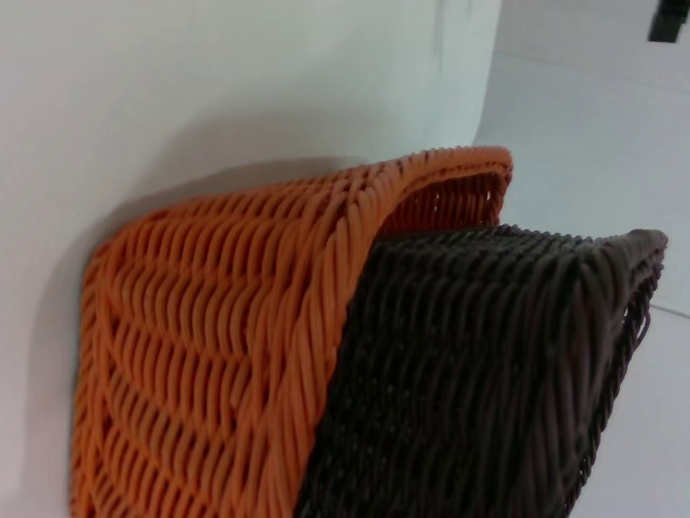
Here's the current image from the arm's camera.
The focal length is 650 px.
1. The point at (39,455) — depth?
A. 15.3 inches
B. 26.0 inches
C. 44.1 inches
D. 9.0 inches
D
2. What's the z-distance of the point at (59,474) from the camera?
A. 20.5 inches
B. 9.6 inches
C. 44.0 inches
B
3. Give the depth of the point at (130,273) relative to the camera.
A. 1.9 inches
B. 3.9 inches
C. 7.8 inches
C
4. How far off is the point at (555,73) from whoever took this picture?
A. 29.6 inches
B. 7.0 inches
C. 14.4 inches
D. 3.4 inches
A
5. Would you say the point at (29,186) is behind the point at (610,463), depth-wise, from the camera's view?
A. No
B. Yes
A
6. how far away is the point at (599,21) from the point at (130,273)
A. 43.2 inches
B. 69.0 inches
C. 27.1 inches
C
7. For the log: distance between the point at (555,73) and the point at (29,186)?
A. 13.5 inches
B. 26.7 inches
B
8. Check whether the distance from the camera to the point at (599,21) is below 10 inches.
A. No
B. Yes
A
